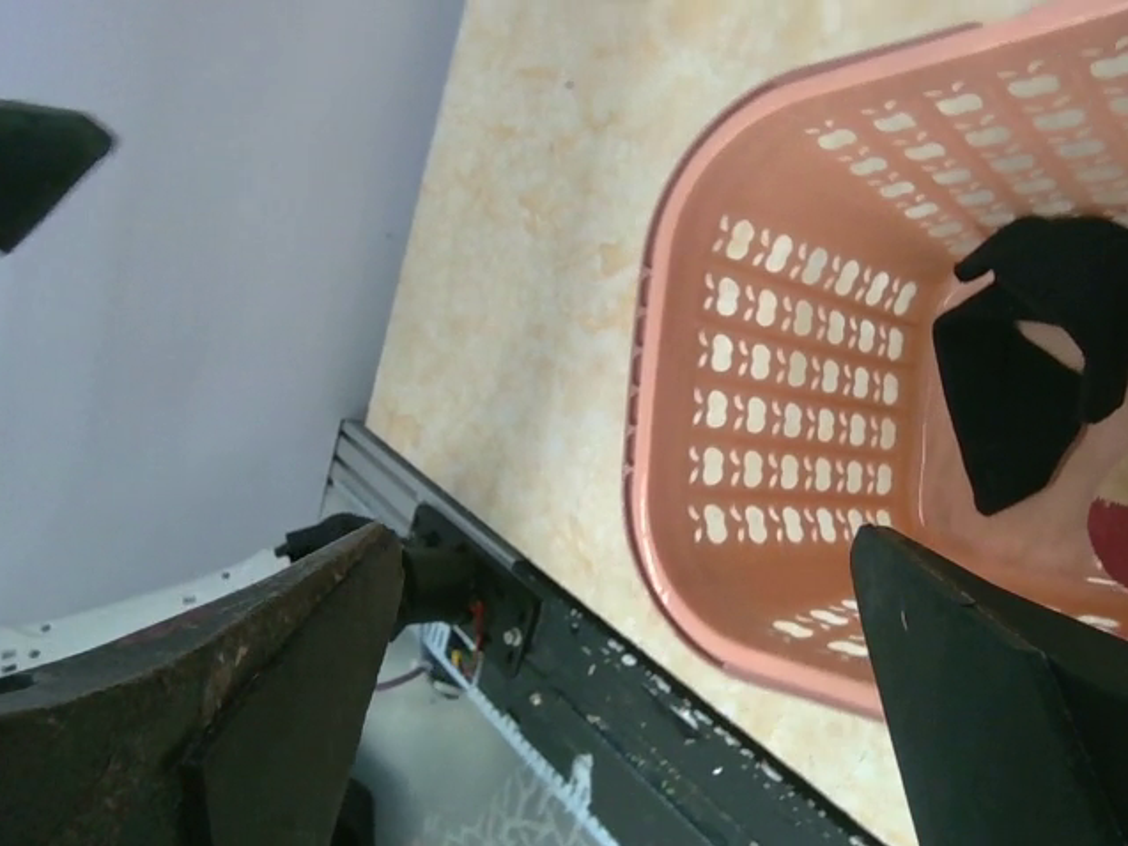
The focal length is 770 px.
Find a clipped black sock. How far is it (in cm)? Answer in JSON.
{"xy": [1079, 269], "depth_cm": 28.2}
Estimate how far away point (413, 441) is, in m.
0.753
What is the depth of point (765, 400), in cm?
31.7
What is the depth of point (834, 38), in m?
0.445
